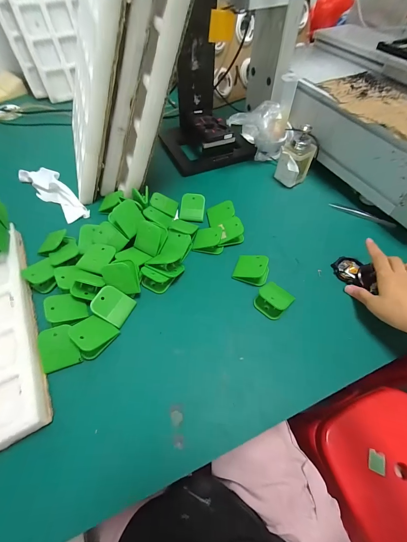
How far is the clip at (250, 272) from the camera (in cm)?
41.6
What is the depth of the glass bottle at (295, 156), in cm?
51.7
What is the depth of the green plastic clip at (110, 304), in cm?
37.2
